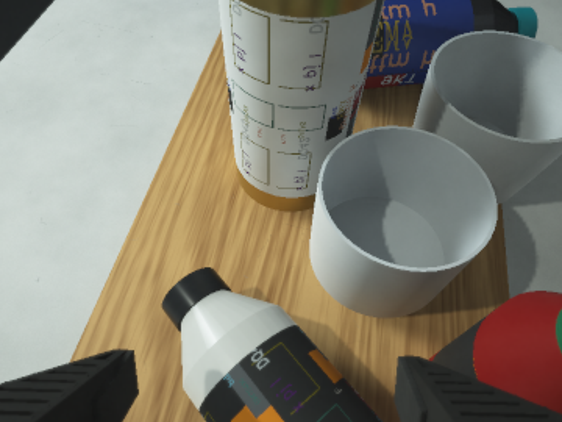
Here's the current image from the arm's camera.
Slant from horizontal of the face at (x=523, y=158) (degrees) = 86
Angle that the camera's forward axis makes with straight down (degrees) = 34
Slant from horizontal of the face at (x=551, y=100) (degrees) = 85
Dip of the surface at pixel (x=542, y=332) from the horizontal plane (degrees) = 60
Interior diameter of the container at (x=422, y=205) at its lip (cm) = 7.8
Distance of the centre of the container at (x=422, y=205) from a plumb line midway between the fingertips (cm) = 10.6
